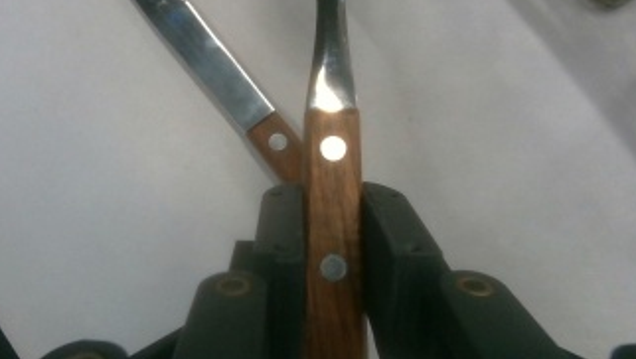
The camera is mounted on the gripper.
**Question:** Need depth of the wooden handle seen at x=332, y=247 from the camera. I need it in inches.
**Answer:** 3.2 inches.

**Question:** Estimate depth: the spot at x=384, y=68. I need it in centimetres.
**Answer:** 15.8 centimetres.

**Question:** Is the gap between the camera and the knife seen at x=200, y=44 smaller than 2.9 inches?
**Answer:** No.

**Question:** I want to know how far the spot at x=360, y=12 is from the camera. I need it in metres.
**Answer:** 0.161 metres.

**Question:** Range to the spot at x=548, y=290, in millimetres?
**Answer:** 151 millimetres.

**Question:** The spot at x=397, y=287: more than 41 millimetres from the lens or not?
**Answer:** Yes.

